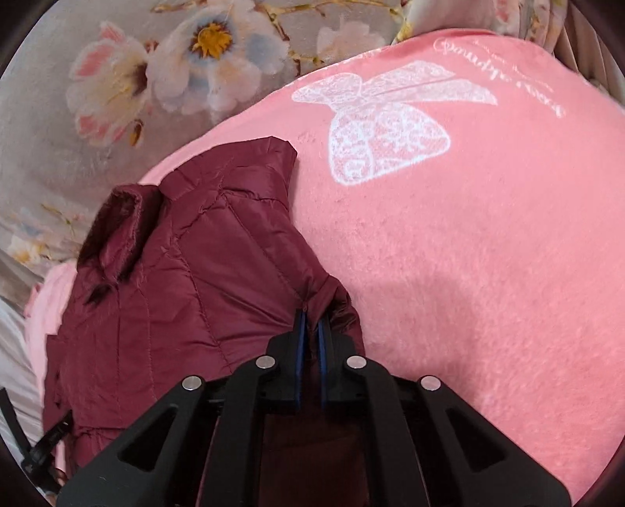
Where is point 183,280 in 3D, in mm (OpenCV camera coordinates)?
(-83, 18, 140)

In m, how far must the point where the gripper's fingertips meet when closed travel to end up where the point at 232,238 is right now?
0.069

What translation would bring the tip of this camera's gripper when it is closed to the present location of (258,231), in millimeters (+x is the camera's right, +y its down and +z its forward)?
(-32, -49, 7)

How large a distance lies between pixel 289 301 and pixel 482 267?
0.304 feet

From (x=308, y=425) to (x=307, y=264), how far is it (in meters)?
0.077

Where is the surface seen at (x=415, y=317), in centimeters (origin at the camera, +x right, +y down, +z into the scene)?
(4.0, 2.5, 8.5)

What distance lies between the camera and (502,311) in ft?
0.225

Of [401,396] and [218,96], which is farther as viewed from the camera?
[218,96]

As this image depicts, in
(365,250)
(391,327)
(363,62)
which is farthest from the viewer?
(363,62)

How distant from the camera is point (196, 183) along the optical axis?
19.3cm

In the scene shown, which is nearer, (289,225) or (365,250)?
(365,250)

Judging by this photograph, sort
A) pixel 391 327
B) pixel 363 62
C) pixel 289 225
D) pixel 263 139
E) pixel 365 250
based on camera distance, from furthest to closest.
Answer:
pixel 363 62, pixel 263 139, pixel 289 225, pixel 365 250, pixel 391 327

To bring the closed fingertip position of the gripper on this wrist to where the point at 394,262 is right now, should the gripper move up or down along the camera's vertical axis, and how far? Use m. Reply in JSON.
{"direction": "up", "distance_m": 0.033}

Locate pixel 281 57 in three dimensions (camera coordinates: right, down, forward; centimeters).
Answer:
(-5.0, -31.3, 28.8)

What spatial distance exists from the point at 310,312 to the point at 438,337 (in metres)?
0.058

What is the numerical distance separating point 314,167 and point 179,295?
0.128 m

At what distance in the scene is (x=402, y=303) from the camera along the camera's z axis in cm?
9.1

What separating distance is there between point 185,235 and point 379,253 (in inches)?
5.46

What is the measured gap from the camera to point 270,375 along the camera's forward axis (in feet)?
0.231

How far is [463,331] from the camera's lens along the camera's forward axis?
0.073m

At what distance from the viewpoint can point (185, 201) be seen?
7.29 inches

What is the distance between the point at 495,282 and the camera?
0.250 ft

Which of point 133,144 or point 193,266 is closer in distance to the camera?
point 193,266

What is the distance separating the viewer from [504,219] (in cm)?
8.8

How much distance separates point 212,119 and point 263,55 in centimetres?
14.0

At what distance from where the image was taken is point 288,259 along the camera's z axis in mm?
125

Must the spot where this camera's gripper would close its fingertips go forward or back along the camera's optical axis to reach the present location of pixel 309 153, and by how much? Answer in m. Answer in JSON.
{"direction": "forward", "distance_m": 0.050}
